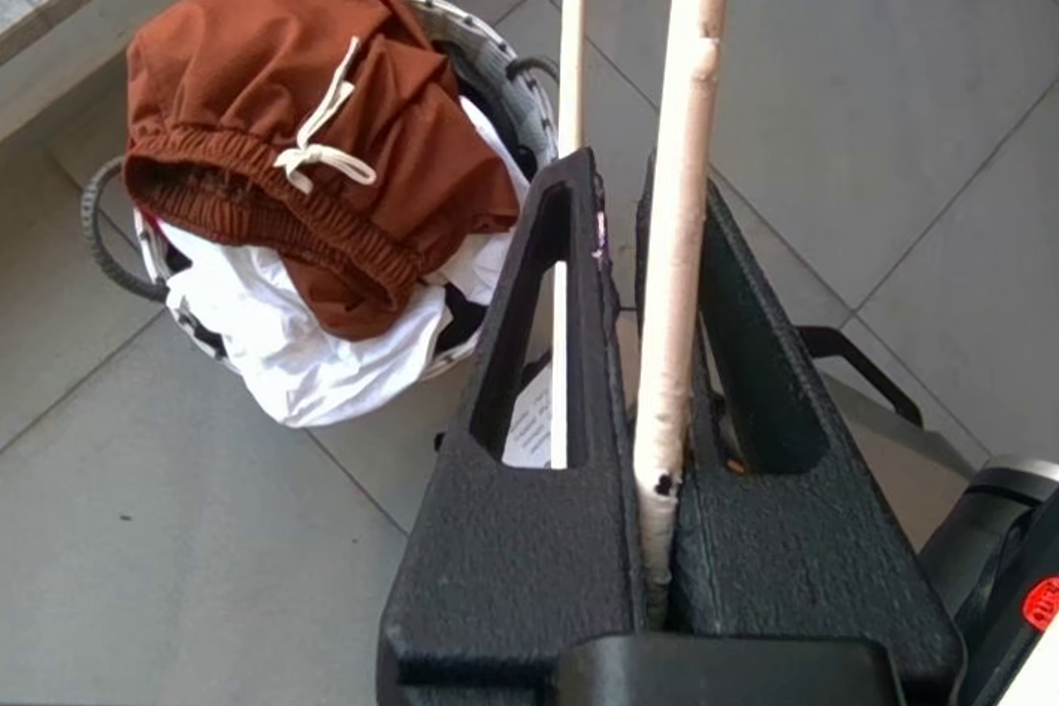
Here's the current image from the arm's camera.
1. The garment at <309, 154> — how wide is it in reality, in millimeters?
Approx. 289 millimeters.
